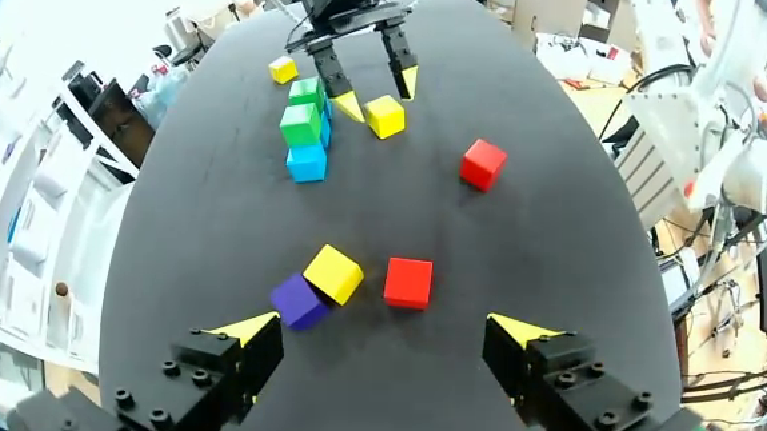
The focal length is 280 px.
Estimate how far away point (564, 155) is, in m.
0.262
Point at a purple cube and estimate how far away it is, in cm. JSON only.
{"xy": [294, 296], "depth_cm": 18.9}
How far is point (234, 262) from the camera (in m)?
0.239
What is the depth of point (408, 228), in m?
0.240
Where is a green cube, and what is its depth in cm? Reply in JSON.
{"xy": [303, 122], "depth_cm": 23.4}
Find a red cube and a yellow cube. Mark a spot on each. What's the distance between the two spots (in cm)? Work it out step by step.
Red cube: at (483, 162), depth ~ 23.0 cm
Yellow cube: at (335, 275), depth ~ 19.4 cm
Difference across the image ~ 15.0 cm
Depth difference = 23.0 - 19.4 = 3.6 cm
Straight-line distance = sqrt(difference across the image**2 + depth difference**2) = sqrt(15.0**2 + 3.6**2) = 15.4 cm
